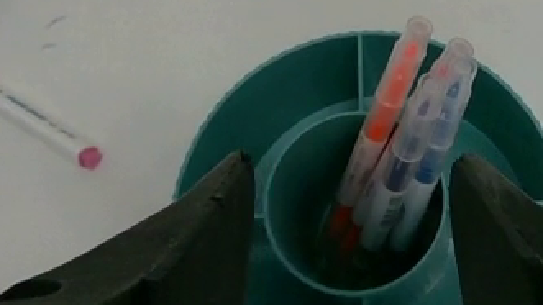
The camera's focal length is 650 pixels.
how far is the hand from the marker at (54,133) at the finger tips
Tell me briefly. Looks like 27.9 centimetres.
Report the distance the pen at (409,51) lies ahead of the fingertips along the gripper's heading. Tell me briefly. Roughly 4.8 centimetres.
The pen at (409,51): left or right of the hand? Tell me briefly. Right, no doubt.
